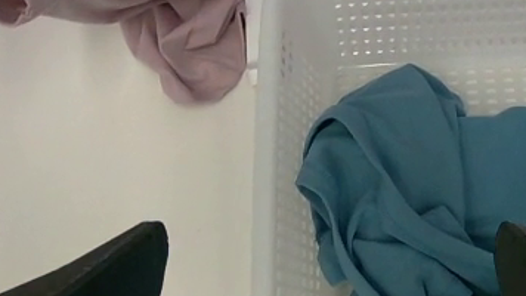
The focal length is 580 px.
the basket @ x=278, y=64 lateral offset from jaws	Left by 3.8 centimeters.
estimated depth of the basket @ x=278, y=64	41.3 centimeters.
